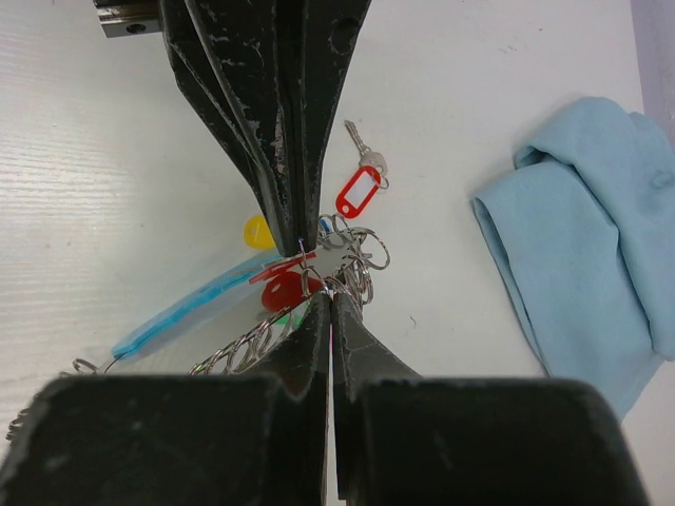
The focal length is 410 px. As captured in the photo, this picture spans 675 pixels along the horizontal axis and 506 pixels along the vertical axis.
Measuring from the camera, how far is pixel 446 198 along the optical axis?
0.36 meters

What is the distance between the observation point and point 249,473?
30mm

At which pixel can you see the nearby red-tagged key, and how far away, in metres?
[360,188], 0.320 metres

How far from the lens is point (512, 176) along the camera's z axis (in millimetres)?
365

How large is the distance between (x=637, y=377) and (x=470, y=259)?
24.2 cm

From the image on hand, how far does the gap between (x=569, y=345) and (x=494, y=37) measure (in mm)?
309

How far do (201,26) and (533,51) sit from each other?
1.488ft

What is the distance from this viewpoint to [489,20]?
410mm

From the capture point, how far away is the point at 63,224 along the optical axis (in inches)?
9.18

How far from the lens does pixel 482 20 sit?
1.329 feet

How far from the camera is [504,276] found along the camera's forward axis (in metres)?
0.37

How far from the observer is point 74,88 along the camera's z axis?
0.24 m

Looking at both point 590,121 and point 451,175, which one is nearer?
point 451,175

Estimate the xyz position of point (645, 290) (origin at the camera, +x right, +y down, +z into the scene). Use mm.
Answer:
(289, 34, 382)

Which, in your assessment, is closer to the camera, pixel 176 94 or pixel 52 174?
pixel 52 174

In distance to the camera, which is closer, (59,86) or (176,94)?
(59,86)

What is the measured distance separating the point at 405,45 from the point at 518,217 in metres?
0.18

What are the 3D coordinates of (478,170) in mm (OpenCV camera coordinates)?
(130, -78, 380)
